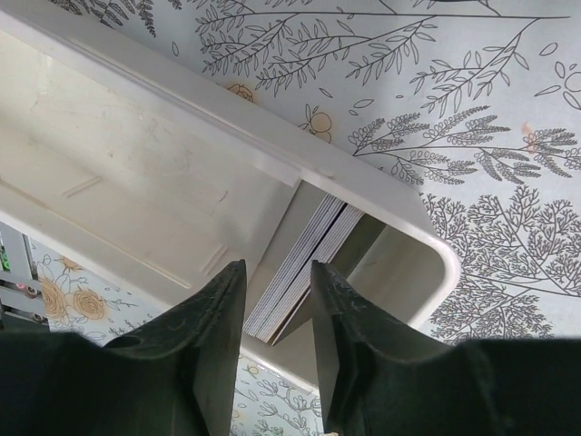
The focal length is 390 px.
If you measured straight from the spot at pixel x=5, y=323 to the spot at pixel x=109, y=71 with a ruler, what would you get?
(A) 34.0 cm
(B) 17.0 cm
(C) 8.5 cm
A

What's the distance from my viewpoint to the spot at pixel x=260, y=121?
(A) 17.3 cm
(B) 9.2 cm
A

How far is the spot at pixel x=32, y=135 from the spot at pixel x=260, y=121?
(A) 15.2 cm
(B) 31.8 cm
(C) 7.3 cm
A

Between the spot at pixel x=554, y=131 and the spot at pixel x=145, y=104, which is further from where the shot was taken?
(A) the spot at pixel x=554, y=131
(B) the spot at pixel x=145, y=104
A

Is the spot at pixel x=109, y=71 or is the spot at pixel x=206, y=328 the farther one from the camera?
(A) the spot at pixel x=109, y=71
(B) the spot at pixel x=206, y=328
A

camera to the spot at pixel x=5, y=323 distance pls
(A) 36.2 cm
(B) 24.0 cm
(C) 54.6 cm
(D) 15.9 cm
A

